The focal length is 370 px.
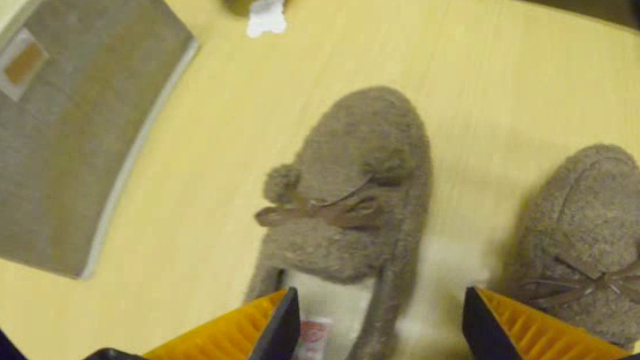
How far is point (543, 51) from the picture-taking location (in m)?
0.245

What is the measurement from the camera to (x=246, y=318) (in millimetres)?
130

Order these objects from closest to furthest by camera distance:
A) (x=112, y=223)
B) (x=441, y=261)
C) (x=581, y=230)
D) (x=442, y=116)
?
(x=581, y=230) → (x=441, y=261) → (x=442, y=116) → (x=112, y=223)

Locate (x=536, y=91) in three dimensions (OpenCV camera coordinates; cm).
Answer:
(15.8, -7.2, 23.2)

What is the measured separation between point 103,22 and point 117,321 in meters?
0.258

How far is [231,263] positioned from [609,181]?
23.2 cm

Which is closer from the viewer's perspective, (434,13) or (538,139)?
(538,139)

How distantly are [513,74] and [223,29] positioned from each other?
275 mm

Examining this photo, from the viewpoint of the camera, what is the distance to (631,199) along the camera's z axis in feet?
0.438

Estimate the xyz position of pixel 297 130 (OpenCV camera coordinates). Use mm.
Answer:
(-17, -41, 268)

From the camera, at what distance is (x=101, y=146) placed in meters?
0.258

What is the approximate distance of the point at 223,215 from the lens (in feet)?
0.841

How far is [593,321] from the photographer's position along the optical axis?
4.34 inches

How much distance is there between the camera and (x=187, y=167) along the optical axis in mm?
280

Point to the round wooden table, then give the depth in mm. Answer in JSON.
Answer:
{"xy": [474, 91], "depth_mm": 246}

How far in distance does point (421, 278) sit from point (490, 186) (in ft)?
0.259

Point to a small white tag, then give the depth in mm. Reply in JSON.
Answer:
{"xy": [266, 16], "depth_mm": 326}

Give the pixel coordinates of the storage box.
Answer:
(43, 108)

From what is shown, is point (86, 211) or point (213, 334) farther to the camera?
point (86, 211)

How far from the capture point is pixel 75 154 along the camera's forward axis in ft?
0.765
